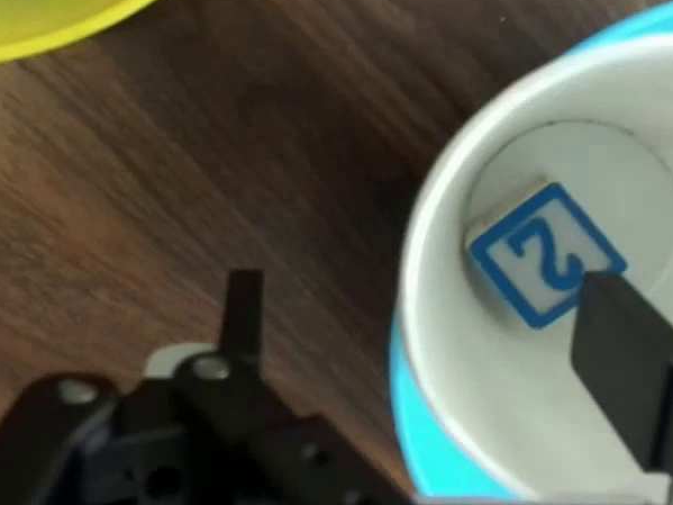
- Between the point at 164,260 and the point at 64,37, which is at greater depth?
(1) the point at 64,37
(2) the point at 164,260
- 2
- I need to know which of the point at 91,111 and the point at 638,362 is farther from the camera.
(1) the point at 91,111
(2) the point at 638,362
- 1
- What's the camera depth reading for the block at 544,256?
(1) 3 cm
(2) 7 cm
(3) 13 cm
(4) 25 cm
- 4
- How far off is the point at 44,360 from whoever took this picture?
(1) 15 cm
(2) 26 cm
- 2
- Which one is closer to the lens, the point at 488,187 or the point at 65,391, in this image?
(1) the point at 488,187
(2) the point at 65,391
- 2
